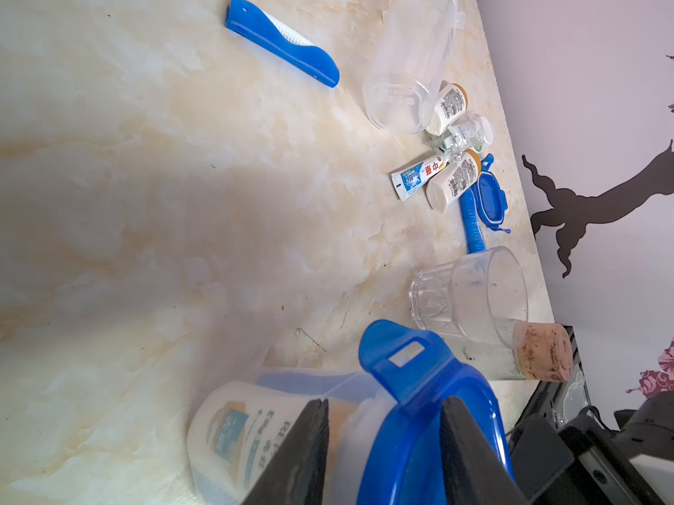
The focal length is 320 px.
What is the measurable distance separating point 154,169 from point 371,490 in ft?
0.62

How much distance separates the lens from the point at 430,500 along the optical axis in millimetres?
96

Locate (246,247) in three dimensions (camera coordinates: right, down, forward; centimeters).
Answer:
(-5.8, -0.3, 22.2)

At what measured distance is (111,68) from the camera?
18.8 centimetres

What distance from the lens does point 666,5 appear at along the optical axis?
42.3 centimetres

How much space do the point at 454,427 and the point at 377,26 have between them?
391 mm

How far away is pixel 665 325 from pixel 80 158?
82.0cm

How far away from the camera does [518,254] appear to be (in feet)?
1.69

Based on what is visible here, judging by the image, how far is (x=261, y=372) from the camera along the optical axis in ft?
0.72

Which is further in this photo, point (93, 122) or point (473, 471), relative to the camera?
point (93, 122)

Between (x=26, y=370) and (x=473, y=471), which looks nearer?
(x=473, y=471)

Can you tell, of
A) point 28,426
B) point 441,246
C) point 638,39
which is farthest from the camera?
point 638,39

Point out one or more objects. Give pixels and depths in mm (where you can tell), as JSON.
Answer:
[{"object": "cork-stoppered glass bottle", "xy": [544, 353]}, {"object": "labelled bottle", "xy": [237, 434], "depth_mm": 152}, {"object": "clear jar", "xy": [285, 382]}, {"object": "empty jar", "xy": [409, 54]}]

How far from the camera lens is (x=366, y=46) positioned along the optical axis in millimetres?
332

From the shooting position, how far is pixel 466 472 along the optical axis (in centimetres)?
6.8

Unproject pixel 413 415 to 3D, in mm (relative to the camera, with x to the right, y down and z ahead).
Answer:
(22, 43, 91)

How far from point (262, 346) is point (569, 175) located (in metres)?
0.66

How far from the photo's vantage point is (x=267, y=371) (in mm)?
220
